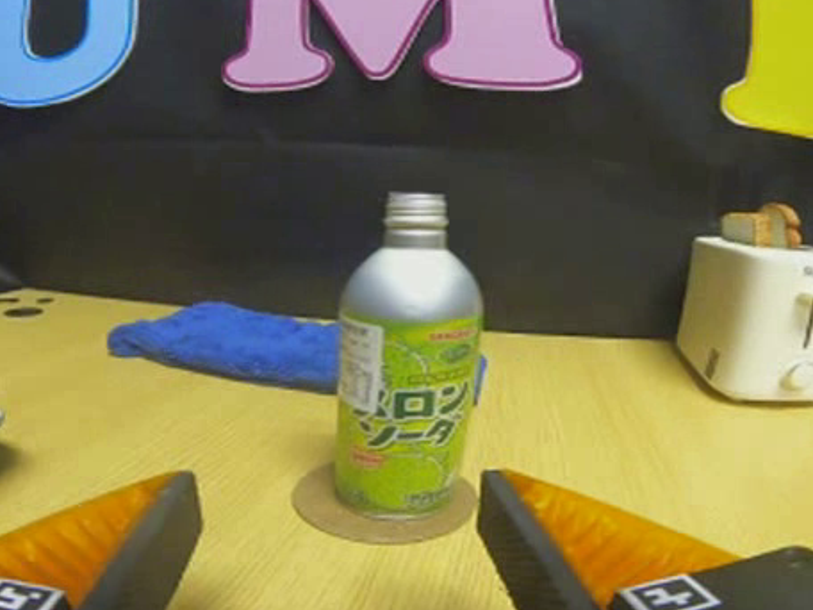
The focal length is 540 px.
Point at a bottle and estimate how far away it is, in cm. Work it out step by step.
Pixel: (410, 313)
Edge pixels: (341, 353), (478, 358)
Apparent size = sqrt((478 - 341)**2 + (358 - 353)**2) = 137 px
Actual size ~ 6.3 cm
Depth = focal length * actual size / apparent size = 540 * 6.3 / 137 = 24.8 cm
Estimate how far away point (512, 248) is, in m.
0.549
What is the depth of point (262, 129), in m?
0.547
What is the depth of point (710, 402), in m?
0.372
